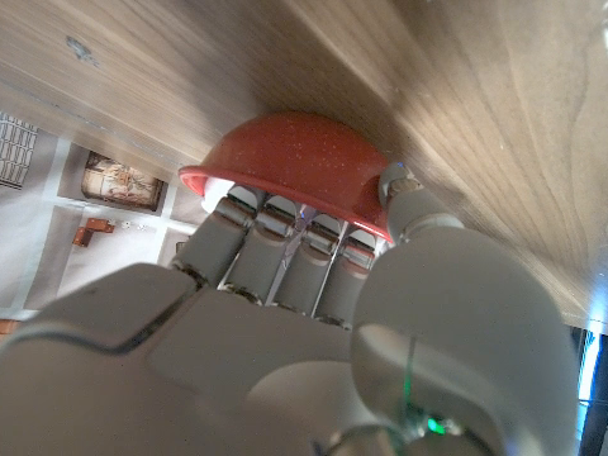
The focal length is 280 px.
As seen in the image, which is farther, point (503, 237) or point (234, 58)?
point (503, 237)

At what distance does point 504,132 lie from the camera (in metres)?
0.118

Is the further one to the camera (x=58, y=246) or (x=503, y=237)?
(x=58, y=246)

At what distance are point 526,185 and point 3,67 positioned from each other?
428 mm

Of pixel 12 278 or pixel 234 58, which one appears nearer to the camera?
pixel 234 58

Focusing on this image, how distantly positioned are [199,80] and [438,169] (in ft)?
0.492

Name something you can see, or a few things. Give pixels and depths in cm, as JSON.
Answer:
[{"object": "red bowl", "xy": [298, 151], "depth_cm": 12.2}]

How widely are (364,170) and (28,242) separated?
0.679 metres

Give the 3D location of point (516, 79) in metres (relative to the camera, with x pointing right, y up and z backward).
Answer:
(0.073, 0.047, -0.093)

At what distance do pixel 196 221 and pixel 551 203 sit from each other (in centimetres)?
66.3

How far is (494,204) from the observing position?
185mm

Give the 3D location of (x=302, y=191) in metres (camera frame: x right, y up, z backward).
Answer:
(0.000, 0.013, -0.115)

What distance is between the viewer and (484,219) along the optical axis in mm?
217

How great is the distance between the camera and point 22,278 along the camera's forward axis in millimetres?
545

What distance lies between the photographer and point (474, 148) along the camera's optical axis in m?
0.137

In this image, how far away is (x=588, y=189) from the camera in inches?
5.24

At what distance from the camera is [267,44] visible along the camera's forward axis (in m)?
0.123

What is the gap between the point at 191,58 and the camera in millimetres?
153
